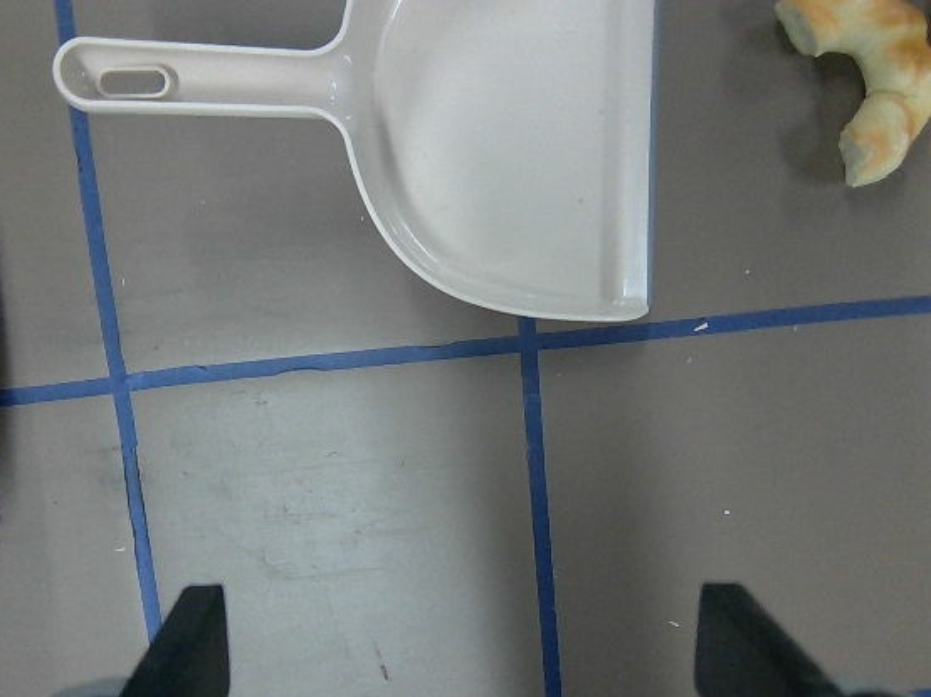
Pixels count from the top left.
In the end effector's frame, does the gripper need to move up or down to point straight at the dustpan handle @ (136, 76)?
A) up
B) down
A
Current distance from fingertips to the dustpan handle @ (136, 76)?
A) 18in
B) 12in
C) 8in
B
